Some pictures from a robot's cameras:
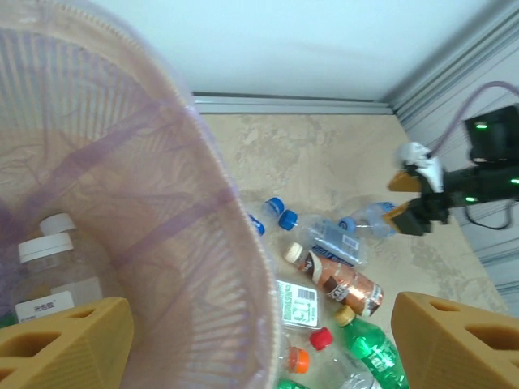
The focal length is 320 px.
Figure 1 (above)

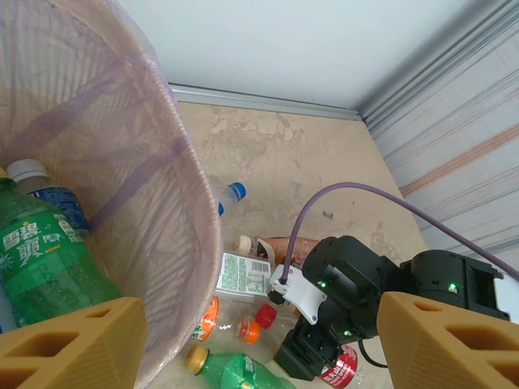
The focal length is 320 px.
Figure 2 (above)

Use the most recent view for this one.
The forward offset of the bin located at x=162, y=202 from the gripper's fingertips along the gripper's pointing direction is 11 centimeters.
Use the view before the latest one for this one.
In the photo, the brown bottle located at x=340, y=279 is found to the right of the gripper.
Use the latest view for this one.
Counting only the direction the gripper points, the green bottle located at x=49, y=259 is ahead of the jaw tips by 10 centimeters.
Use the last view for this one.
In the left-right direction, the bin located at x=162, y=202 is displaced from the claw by 6 centimeters to the left.
